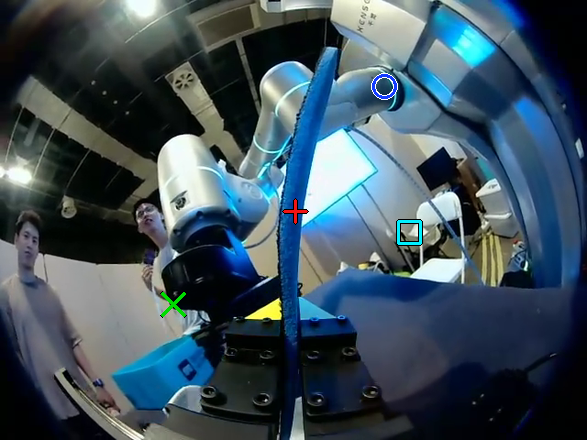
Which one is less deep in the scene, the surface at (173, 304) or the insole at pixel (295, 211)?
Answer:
the insole at pixel (295, 211)
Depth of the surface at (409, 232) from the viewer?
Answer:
201.5 centimeters
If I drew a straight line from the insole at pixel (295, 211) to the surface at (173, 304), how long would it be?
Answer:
16.6 centimeters
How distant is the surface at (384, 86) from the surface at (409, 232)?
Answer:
211.3 centimeters
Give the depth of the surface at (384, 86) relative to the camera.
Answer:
32.1 centimeters
